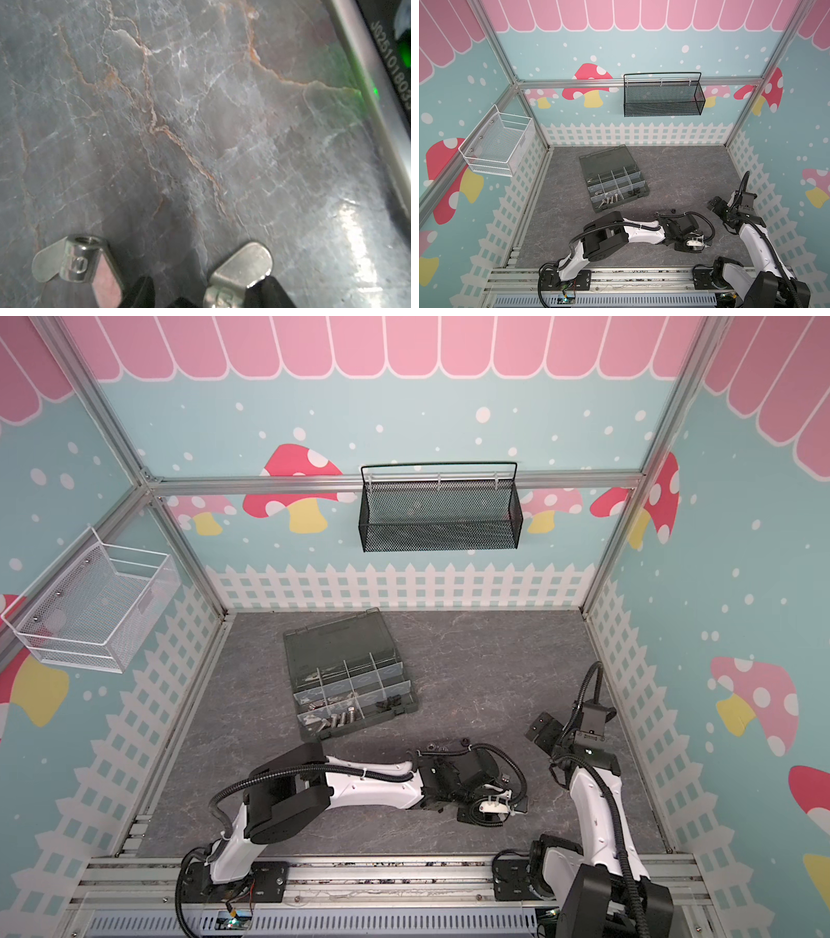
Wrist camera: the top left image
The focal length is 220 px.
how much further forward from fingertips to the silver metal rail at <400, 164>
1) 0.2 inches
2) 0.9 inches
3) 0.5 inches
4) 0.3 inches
2
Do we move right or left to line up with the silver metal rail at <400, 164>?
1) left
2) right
2
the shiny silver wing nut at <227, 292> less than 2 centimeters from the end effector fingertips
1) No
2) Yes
2
